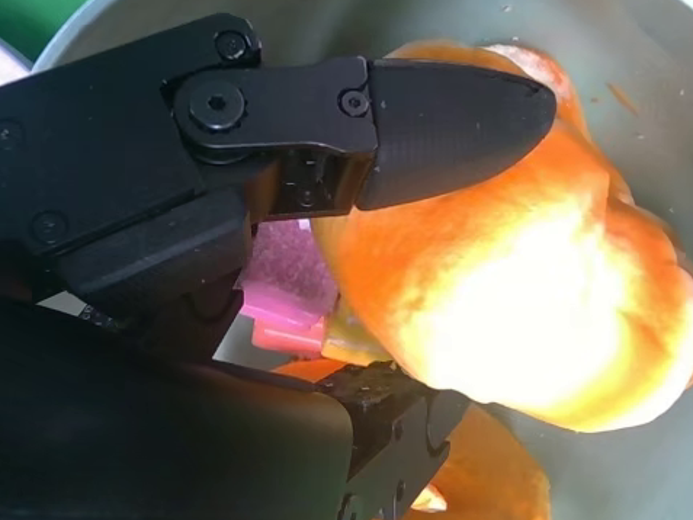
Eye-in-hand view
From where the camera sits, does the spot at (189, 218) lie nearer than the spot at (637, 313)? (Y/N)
Y.
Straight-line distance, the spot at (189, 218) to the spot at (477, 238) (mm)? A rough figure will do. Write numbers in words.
Seventy millimetres.
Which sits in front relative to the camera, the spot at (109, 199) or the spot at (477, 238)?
The spot at (109, 199).
